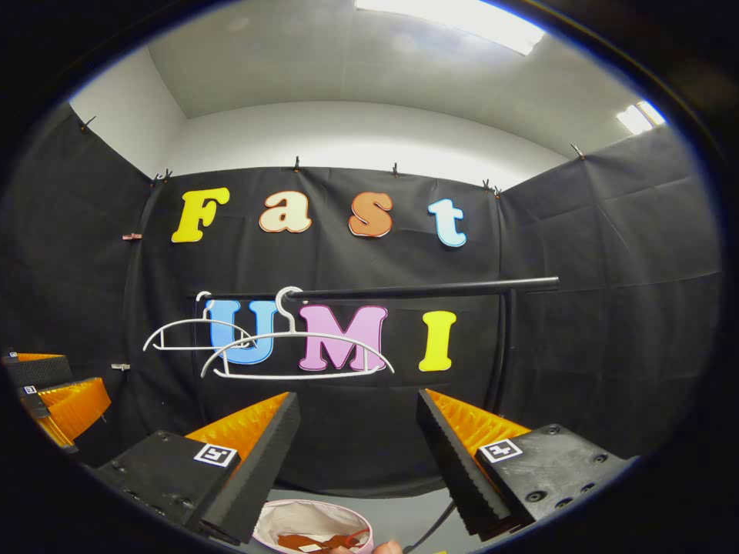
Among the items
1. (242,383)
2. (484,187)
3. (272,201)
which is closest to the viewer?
(242,383)

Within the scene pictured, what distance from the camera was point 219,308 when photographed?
2.841 ft

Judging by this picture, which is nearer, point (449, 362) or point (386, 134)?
point (449, 362)

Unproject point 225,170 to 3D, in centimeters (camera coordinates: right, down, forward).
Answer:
(-76.1, -66.4, 104.9)

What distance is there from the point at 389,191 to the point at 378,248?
375 millimetres

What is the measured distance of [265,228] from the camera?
3.320 ft

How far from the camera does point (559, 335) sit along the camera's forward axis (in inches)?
31.05

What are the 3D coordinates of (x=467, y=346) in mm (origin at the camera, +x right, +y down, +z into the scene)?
(449, 353, 1015)

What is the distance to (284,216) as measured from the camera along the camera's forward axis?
3.441ft

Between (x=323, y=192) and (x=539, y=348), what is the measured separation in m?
1.302

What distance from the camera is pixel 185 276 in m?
0.883

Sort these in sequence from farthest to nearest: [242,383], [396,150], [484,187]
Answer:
[396,150], [484,187], [242,383]

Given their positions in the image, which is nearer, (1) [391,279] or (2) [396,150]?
(1) [391,279]

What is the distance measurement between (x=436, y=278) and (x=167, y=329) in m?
1.261

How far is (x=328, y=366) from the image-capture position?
0.878 meters

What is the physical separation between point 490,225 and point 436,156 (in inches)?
35.99

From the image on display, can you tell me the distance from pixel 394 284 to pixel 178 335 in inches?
39.68

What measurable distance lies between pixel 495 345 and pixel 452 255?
1.792 feet

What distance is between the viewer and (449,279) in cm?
109.8

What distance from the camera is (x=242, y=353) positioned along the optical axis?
83.1cm

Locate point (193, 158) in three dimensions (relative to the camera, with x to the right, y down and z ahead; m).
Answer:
(-1.295, -1.035, 1.288)

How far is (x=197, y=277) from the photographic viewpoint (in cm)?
89.0
